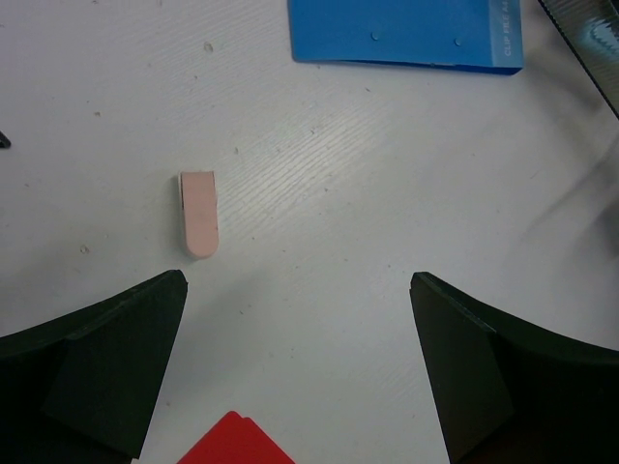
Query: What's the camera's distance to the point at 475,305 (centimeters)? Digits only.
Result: 10.4
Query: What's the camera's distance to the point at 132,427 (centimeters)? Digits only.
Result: 10.8
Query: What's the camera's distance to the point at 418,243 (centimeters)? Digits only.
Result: 35.7
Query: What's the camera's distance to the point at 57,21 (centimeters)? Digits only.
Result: 26.2
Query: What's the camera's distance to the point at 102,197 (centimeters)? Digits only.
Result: 27.2
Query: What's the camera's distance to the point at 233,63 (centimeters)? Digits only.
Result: 30.1
